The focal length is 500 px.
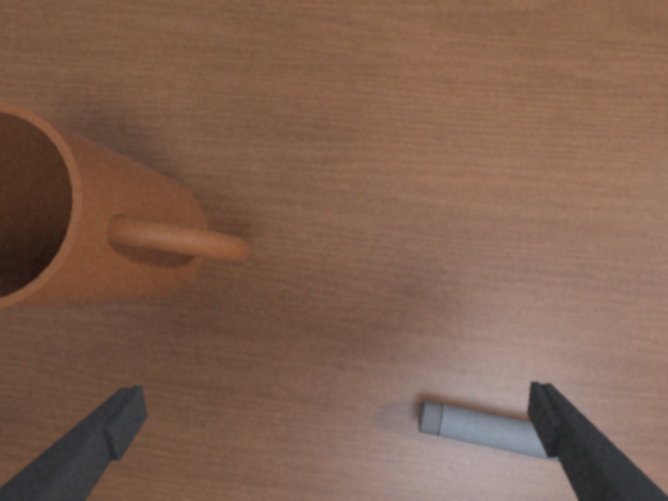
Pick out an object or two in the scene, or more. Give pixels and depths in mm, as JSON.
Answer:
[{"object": "marker", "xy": [480, 429], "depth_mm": 219}]

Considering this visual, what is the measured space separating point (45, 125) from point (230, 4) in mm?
142

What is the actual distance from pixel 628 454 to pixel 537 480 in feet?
0.141

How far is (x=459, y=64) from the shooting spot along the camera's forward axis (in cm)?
24.6

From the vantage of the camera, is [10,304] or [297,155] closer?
[10,304]

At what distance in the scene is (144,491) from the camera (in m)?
0.251

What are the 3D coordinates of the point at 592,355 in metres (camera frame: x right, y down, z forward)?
(0.121, 0.049, 0.229)

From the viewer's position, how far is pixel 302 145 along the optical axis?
0.253 m

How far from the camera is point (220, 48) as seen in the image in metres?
0.263

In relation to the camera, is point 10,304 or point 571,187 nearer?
point 10,304

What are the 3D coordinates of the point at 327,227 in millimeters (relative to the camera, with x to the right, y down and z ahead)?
(-3, -11, 249)

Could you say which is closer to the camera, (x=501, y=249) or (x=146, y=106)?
(x=501, y=249)

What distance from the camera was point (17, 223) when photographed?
0.216 meters

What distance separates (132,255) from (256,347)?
8.3 cm

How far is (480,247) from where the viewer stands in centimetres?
23.9

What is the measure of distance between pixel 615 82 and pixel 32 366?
32.3cm

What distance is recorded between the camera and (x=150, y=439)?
0.828 feet

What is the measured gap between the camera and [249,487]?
0.244m
